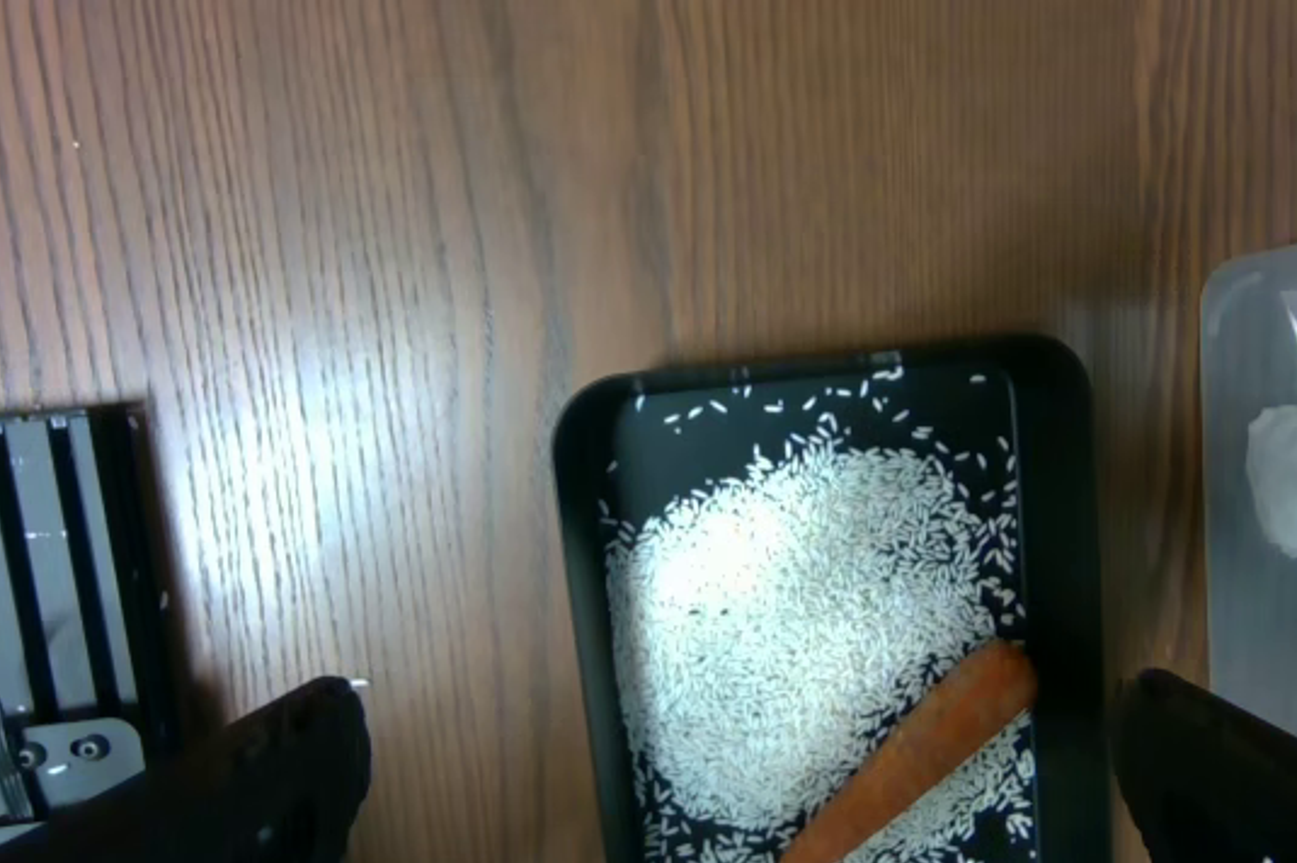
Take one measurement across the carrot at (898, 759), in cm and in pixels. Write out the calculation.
Real size: about 2.4 cm
Opposite edges: (883, 741), (925, 791)
Apparent size = sqrt((925 - 883)^2 + (791 - 741)^2) = 65 px
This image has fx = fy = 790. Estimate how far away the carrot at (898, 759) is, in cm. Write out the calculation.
Depth = focal length * real size / apparent size = 790 * 2.4 / 65 = 29.2 cm
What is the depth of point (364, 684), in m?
0.30
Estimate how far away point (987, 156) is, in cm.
30.3
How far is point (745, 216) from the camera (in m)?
0.29
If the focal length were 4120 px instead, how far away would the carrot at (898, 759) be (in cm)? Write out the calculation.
Depth = focal length * real size / apparent size = 4120 * 2.4 / 65 = 152.1 cm
